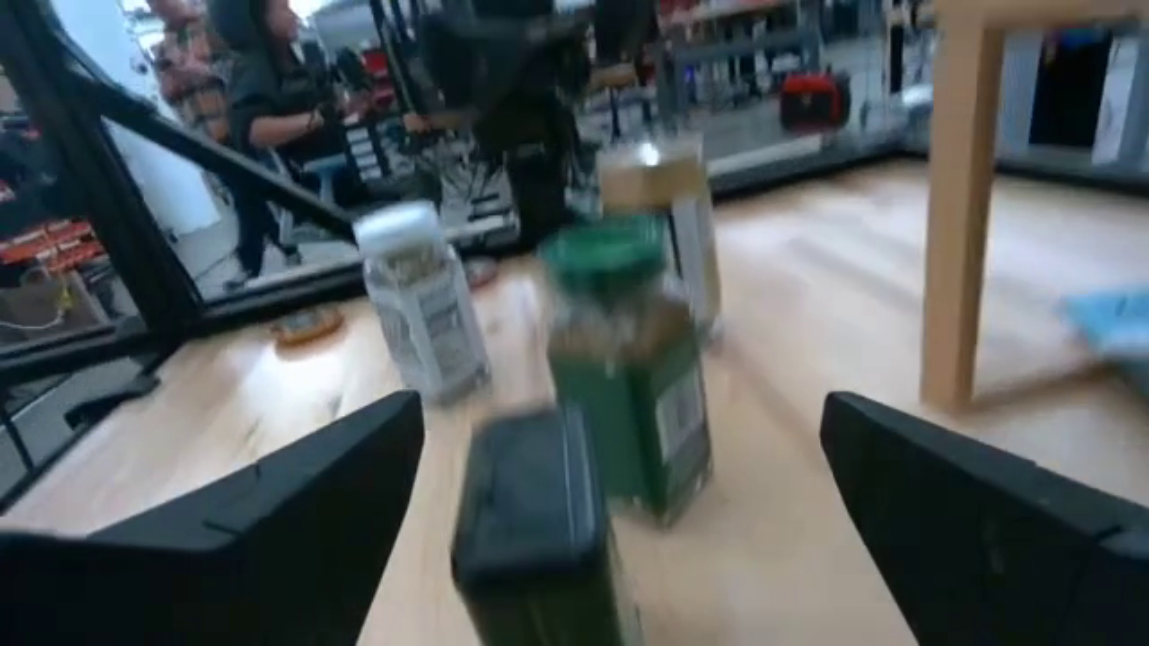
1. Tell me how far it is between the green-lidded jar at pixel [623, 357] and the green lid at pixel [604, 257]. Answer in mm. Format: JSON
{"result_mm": 33}
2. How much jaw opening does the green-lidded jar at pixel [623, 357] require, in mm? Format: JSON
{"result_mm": 52}
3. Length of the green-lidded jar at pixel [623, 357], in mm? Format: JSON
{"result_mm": 105}
